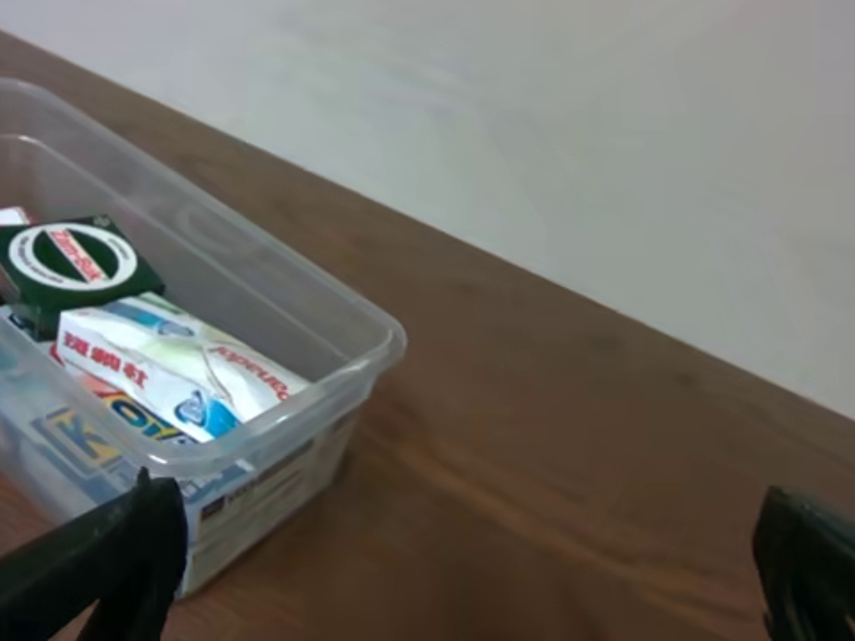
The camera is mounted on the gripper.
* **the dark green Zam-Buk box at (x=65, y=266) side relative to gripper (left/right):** Left.
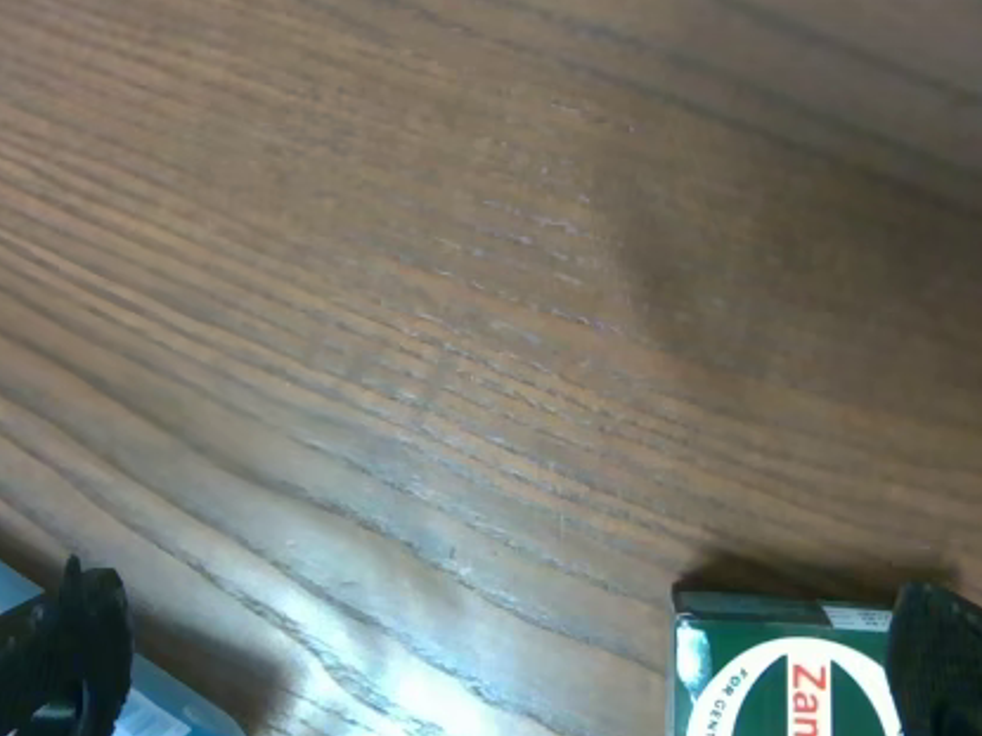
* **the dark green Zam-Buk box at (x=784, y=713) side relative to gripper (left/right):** Right.
